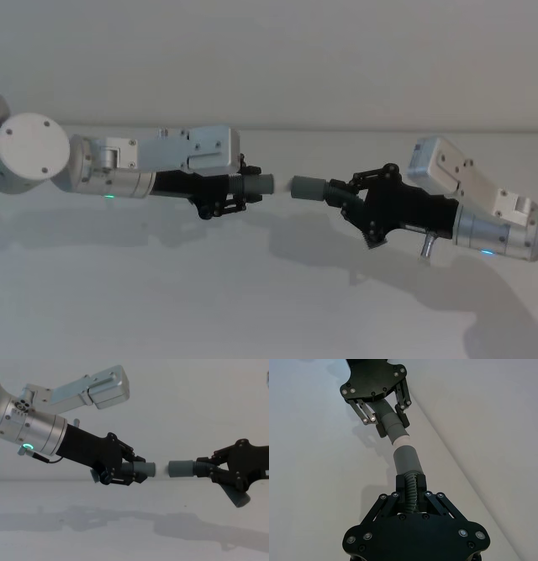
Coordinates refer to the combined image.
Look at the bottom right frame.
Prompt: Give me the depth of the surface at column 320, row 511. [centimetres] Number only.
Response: 22.8

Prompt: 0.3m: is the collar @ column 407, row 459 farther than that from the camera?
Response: no

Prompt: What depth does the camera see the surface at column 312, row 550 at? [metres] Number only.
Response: 0.201

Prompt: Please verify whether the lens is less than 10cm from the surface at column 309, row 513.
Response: no

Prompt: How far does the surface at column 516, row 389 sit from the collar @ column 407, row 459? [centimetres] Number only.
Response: 29.4

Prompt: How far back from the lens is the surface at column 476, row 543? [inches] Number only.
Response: 3.7

